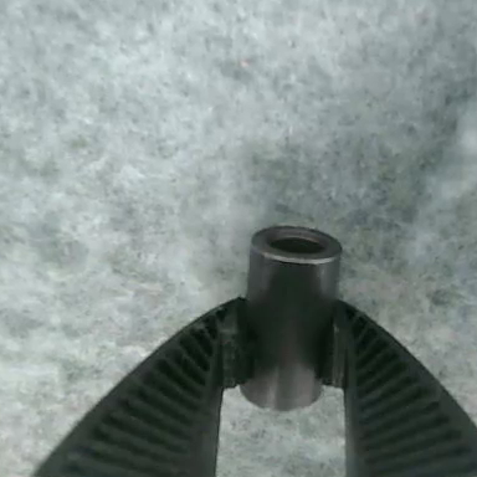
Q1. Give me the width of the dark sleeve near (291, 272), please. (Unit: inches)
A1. roughly 0.7 inches

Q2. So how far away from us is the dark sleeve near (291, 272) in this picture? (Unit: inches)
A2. roughly 4.2 inches

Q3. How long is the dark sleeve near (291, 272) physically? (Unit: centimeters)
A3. roughly 3.9 centimeters

